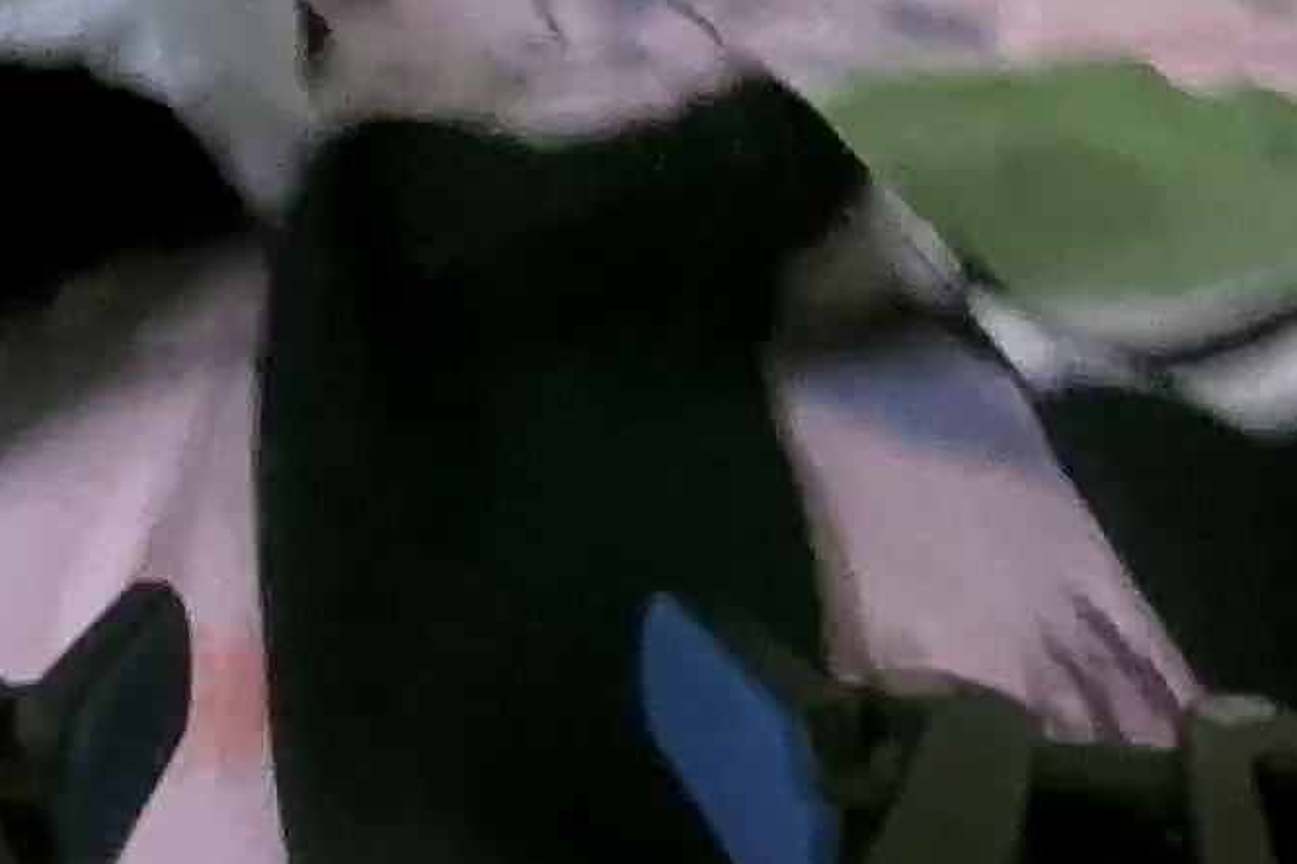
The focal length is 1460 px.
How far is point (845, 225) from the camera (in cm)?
31.2
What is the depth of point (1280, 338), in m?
0.317
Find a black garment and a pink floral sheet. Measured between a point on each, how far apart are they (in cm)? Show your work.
Black garment: at (515, 394), depth ≈ 28.7 cm
Pink floral sheet: at (1003, 578), depth ≈ 26.3 cm
Difference in the image plane ≈ 10.0 cm
Depth difference = 28.7 − 26.3 = 2.4 cm
Straight-line distance = √(difference in the image plane² + depth difference²) = √(10.0² + 2.4²) = 10.3 cm
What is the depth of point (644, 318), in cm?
30.4
